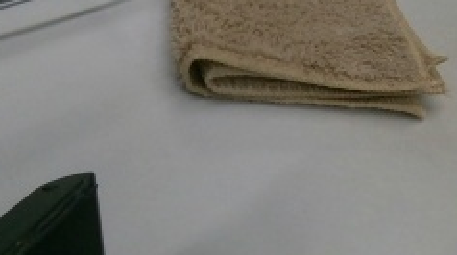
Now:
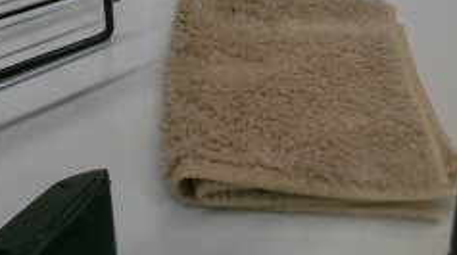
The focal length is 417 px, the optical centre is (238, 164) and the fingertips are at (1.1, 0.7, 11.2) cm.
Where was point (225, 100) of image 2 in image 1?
[227, 8]
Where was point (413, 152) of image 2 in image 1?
[396, 54]
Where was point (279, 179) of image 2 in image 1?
[279, 66]
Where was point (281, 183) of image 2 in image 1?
[280, 70]
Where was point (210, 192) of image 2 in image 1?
[217, 78]
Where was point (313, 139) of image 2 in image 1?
[308, 39]
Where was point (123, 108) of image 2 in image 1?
[133, 22]
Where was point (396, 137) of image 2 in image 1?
[381, 41]
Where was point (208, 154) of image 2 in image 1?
[216, 41]
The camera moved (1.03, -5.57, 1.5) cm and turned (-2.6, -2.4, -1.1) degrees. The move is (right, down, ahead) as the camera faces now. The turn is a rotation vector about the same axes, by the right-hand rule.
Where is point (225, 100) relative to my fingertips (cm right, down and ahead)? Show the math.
In image 1: (227, 8)
Lens distortion: small
Without the rotation = (227, 8) rotated by (2.6, 2.4, 1.1) degrees = (248, -14)
Parallax in y = -14 - 100 = -114 px
Pixels from centre = -14 - 164 = -178 px
Depth = (focal length * move down - pixels from centre * move ahead) / parallax = (417 * (-5.57) - (-178) * 1.5) / (-114) = (-2322.69 - (-267)) / (-114) = -2055.69 / (-114) = 18.0 cm
Right of the camera = (x - centre x) * depth / focal length = (225 - 238) * 18.0 / 417 = -0.6 cm
Down from the camera = (y - centre y) * depth / focal length = (100 - 164) * 18.0 / 417 = -2.8 cm
From the fingertips = (right, down, depth) - fingertips = (-0.6, -2.8, 18.0) - (1.1, 0.7, 11.2) = (-1.7, -3.5, 6.8) cm
Between the fingers? no
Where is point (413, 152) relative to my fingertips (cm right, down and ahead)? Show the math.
In image 1: (396, 54)
Lens distortion: small
Without the rotation = (396, 54) rotated by (2.6, 2.4, 1.1) degrees = (421, 35)
Parallax in y = 35 - 152 = -117 px
Pixels from centre = 35 - 164 = -129 px
Depth = (focal length * move down - pixels from centre * move ahead) / parallax = (417 * (-5.57) - (-129) * 1.5) / (-117) = (-2322.69 - (-193.5)) / (-117) = -2129.19 / (-117) = 18.2 cm
Right of the camera = (x - centre x) * depth / focal length = (413 - 238) * 18.2 / 417 = 7.6 cm
Down from the camera = (y - centre y) * depth / focal length = (152 - 164) * 18.2 / 417 = -0.5 cm
From the fingertips = (right, down, depth) - fingertips = (7.6, -0.5, 18.2) - (1.1, 0.7, 11.2) = (6.5, -1.2, 7.0) cm
Between the fingers? no
